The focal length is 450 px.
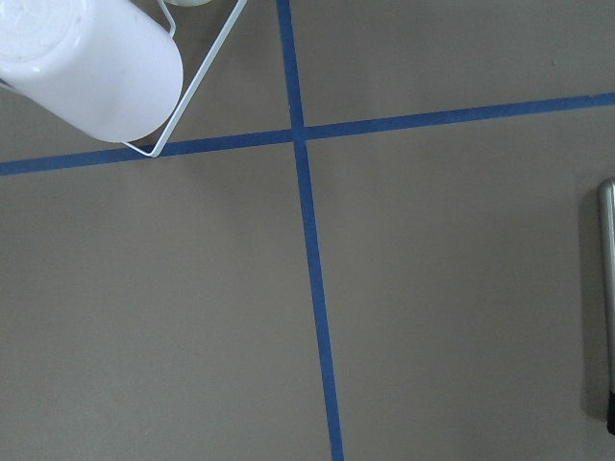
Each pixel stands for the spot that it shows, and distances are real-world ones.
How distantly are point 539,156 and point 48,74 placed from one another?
0.34 m

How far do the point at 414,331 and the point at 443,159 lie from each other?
141 millimetres

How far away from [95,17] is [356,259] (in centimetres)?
24.3

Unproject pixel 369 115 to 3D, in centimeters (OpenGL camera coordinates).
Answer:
(4.8, 9.2, -34.9)

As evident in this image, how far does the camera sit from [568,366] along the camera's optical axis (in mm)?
373

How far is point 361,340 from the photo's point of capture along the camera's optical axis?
364mm

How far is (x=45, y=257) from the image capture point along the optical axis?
34.8 centimetres

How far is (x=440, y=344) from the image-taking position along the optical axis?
36.7cm

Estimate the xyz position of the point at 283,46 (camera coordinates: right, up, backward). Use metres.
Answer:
(-0.018, 0.143, -0.342)

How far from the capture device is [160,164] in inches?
13.61

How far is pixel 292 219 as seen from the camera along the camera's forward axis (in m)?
0.35

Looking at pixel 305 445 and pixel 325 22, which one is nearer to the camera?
pixel 325 22

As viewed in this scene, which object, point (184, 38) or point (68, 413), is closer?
point (184, 38)

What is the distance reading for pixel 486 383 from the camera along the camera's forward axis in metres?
0.37

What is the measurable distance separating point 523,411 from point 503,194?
0.18 m

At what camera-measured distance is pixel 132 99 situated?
22.5 centimetres

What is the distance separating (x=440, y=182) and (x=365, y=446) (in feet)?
0.74

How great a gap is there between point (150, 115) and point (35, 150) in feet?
0.51

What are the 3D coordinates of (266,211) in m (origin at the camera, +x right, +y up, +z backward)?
(-0.033, 0.017, -0.352)

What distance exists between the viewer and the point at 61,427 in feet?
1.18
